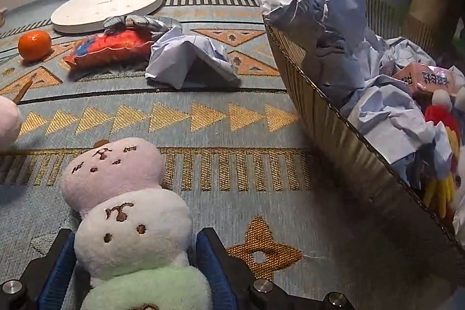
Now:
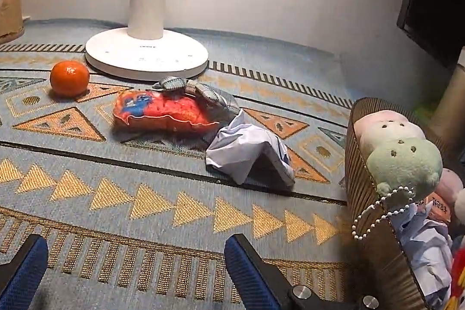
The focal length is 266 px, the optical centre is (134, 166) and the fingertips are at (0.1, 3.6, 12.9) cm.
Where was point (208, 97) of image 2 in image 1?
[139, 23]
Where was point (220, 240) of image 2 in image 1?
[157, 137]
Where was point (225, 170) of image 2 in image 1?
[162, 79]
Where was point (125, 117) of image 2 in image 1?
[73, 59]
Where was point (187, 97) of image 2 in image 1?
[127, 30]
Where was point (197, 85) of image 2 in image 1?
[132, 17]
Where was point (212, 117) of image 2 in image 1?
[148, 39]
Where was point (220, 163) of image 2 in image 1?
[155, 73]
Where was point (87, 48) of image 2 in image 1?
[52, 19]
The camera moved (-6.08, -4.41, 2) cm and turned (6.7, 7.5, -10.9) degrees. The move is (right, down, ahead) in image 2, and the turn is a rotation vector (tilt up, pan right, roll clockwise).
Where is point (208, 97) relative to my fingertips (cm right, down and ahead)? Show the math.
Same point in image 1: (139, 23)
Lens distortion: large, but it has little effect on this depth
Without the rotation = (139, 23) rotated by (-6.7, -7.5, 10.9) degrees = (128, 61)
Parallax in x = 128 - 208 = -80 px
Pixels from centre = 128 - 134 = -6 px
Depth = (focal length * move right - pixels from centre * move ahead) / parallax = (266 * (-6.08) - (-6) * 2) / (-80) = (-1617.28 - (-12)) / (-80) = -1605.28 / (-80) = 20.1 cm
Right of the camera: about 5.9 cm
Down from the camera: about -5.5 cm
Offset = (right, down, depth) - fingertips = (5.9, -5.5, 20.1) - (0.1, 3.6, 12.9) = (5.8, -9.1, 7.2) cm
Would the fingertips close on that exact spot? no
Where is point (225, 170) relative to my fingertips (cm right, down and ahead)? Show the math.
Same point in image 1: (162, 79)
Lens distortion: small
Without the rotation = (162, 79) rotated by (-6.7, -7.5, 10.9) degrees = (139, 116)
Parallax in x = 139 - 225 = -86 px
Pixels from centre = 139 - 134 = 5 px
Depth = (focal length * move right - pixels from centre * move ahead) / parallax = (266 * (-6.08) - 5 * 2) / (-86) = (-1617.28 - 10) / (-86) = -1627.28 / (-86) = 18.9 cm
Right of the camera: about 6.7 cm
Down from the camera: about 0.3 cm
Offset = (right, down, depth) - fingertips = (6.7, 0.3, 18.9) - (0.1, 3.6, 12.9) = (6.6, -3.3, 6.0) cm
Would the fingertips close on that exact spot? no
